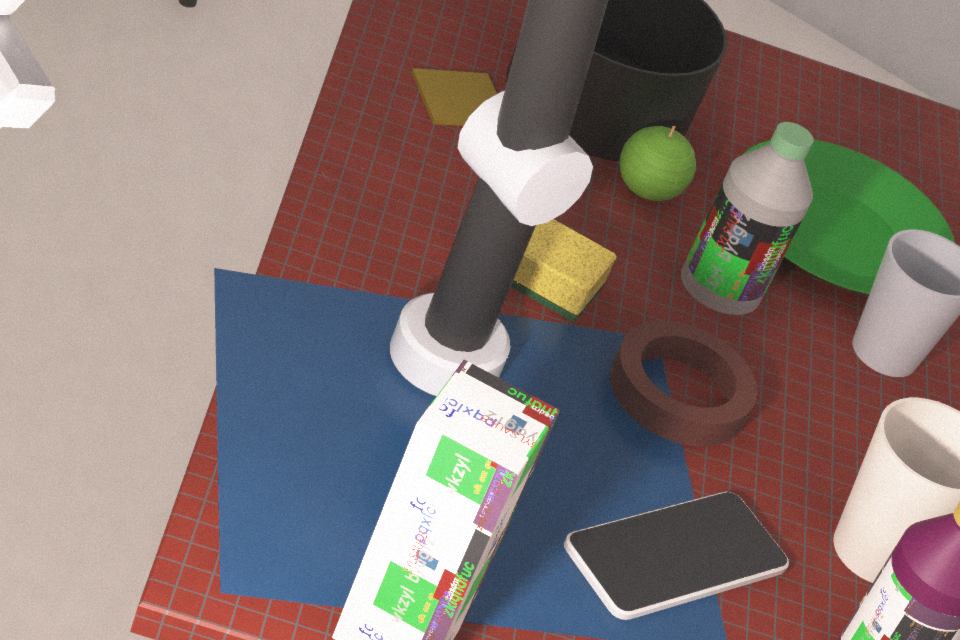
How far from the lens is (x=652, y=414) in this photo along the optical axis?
1632 mm

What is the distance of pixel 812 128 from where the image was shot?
2.015 meters

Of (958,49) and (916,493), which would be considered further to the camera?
(958,49)

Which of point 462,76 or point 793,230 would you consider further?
point 462,76

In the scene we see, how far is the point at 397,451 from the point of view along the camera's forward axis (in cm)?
154.4

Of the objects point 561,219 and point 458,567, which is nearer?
point 458,567

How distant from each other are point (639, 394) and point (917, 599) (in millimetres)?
283

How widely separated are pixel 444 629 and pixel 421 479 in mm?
112

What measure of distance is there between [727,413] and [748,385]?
4.2 cm

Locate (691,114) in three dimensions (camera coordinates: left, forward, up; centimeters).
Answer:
(-18.0, 189.5, 17.5)

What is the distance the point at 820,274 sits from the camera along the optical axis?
1817 millimetres

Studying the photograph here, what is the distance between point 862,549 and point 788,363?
217 millimetres

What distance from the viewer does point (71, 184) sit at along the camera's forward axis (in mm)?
3054

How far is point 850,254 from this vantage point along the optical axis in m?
1.879

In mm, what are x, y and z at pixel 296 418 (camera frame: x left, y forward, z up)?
(127, 1539, -68)

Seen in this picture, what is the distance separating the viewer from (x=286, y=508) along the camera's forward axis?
1473mm

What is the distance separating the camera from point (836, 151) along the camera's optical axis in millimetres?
1962
